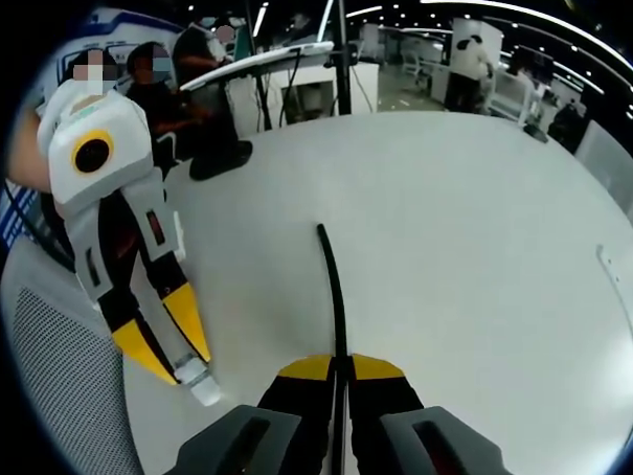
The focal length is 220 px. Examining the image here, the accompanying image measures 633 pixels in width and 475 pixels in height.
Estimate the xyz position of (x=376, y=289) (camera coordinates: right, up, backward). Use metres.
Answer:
(0.041, -0.036, -0.147)

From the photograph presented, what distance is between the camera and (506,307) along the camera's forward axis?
11.7 centimetres

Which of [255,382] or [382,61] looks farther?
[382,61]

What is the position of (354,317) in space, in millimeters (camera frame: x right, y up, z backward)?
(24, -52, -135)

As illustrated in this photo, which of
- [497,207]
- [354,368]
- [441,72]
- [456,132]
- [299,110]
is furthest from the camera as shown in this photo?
[441,72]

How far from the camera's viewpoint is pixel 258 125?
1455mm

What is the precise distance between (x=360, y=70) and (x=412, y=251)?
66.76 inches

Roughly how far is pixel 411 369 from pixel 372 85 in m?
1.852

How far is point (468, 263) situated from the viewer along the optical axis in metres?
0.149

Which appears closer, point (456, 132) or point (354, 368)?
point (354, 368)

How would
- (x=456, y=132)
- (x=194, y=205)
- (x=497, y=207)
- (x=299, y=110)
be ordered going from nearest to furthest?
(x=497, y=207) → (x=194, y=205) → (x=456, y=132) → (x=299, y=110)

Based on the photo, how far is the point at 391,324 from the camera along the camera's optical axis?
0.421ft

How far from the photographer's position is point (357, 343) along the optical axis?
12.3cm

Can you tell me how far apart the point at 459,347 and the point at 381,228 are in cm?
11.5

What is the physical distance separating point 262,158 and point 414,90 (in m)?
4.557

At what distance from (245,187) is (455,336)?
0.828 ft

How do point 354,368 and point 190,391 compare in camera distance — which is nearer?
point 354,368

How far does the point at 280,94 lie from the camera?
1.364 meters

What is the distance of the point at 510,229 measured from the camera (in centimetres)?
16.5

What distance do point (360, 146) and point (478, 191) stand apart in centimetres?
16.6

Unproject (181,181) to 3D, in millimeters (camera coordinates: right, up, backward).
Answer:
(-211, 89, -292)

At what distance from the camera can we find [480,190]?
0.207m

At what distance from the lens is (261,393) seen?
4.22 inches
